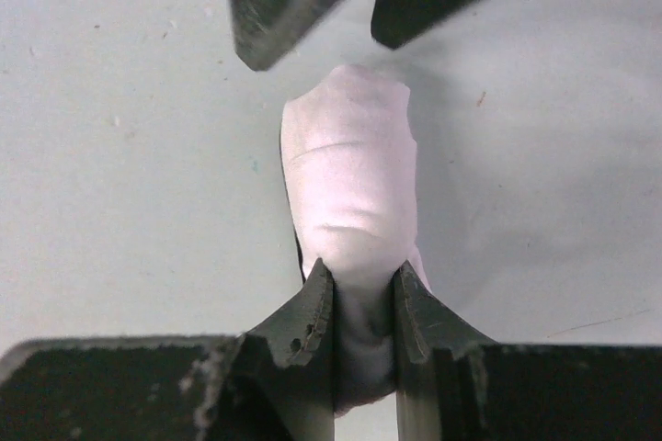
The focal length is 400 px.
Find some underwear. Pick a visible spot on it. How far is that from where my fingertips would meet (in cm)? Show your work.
Where the fingertips would meet: at (367, 267), depth ~ 14.9 cm
Underwear: at (353, 193), depth ~ 12.5 cm
Forward = object depth - fingertip depth = 12.5 - 14.9 = -2.4 cm
Right of the fingertips ~ -0.4 cm
Down from the fingertips ~ -2.6 cm
Total distance = sqrt(forward**2 + right**2 + down**2) = sqrt((-2.4)**2 + (-0.4)**2 + (-2.6)**2) = 3.6 cm
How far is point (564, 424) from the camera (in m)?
0.030
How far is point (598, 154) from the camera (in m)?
0.192
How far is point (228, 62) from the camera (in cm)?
15.2
